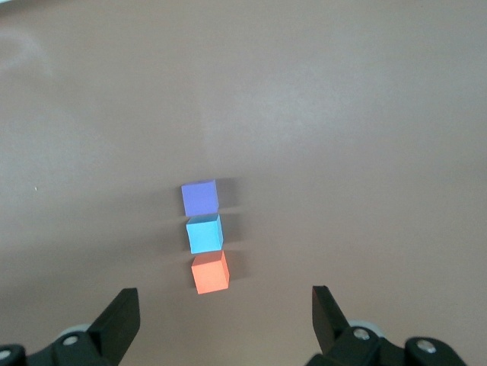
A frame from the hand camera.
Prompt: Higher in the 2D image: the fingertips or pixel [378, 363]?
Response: The fingertips

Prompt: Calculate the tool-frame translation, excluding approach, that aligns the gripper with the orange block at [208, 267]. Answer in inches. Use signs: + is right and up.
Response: (-2.3, -6.0)

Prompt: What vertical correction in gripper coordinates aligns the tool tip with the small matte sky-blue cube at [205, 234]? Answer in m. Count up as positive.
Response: -0.086

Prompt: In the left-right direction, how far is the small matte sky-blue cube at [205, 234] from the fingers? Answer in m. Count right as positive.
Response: -0.063

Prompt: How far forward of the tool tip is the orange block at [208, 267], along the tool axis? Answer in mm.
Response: 408

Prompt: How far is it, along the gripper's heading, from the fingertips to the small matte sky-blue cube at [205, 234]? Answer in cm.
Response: 40.6

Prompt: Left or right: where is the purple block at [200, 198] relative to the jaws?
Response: left

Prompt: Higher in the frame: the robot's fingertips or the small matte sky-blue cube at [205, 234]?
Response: The small matte sky-blue cube at [205, 234]

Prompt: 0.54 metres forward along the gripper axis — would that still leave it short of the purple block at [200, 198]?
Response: No

